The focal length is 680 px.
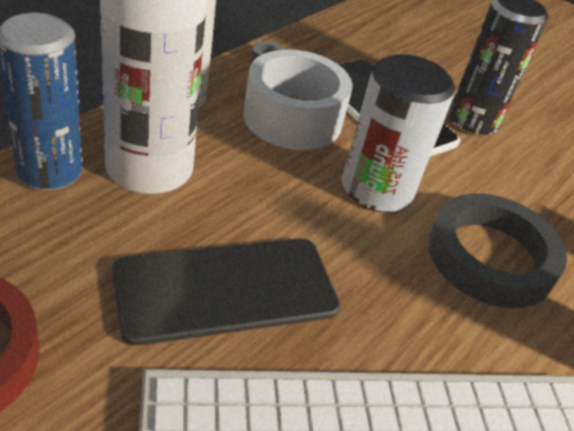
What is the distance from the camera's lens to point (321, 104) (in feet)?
2.02

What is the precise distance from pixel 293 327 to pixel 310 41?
414mm

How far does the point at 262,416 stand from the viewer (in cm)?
41.9

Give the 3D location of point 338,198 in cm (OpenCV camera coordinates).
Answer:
(4.5, -1.5, 60.2)

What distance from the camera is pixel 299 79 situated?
0.69m

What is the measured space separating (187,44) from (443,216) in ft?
0.82

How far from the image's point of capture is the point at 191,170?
1.938 ft

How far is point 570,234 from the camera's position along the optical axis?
24.25 inches

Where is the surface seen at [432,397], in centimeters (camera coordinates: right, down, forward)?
(9.4, 11.8, 44.9)

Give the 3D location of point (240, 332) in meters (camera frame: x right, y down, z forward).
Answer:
(-0.033, 0.082, 0.482)

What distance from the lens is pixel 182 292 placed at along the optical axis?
0.49m

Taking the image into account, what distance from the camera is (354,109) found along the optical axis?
69.2 centimetres

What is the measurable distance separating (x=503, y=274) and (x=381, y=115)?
0.504ft

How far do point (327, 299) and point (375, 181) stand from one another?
0.12m

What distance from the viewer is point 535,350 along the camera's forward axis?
514mm

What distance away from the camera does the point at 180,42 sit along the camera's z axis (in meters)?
0.48
